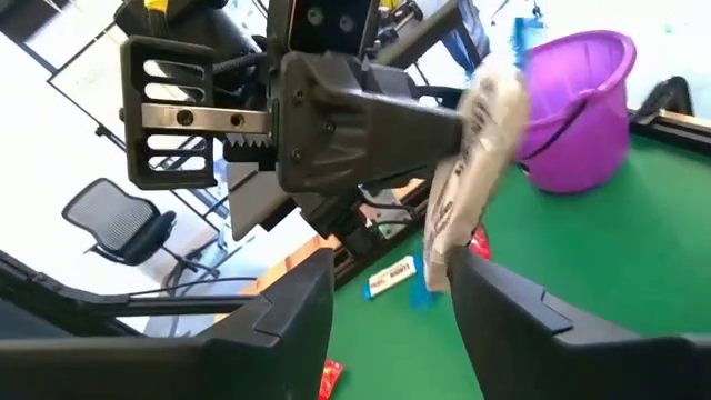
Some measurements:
If the hand keeps moving straight where it points, how far until the fingertips are level with the red packet at (334,367) (meters)?
Answer:
0.243 meters
Can you confirm the red packet at (334,367) lies to the right of the end effector? (Y/N)
Answer:
N
What lateral offset separates the purple bucket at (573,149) from the gripper's fingertips (meters)?
Answer:
right 0.203 meters
